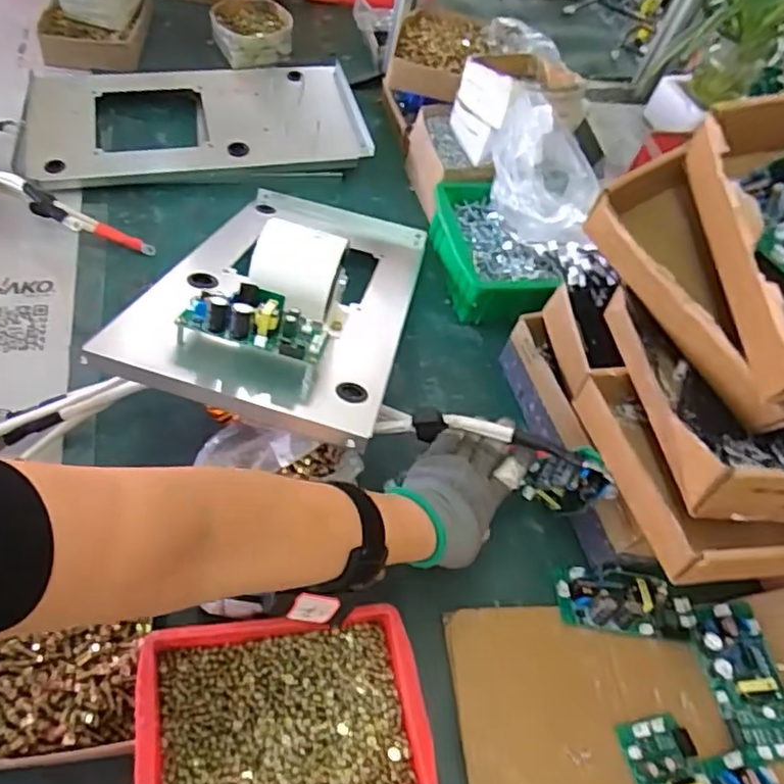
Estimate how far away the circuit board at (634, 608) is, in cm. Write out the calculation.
Opposite edges: (554, 593), (694, 611)
Actual size ≈ 12.4 cm
Size in the image = √((694 - 554)² + (611 - 593)²) = 141 px
Focal length ≈ 630 px
Depth = focal length · actual size / size in the image = 630 · 12.4 / 141 = 55.4 cm
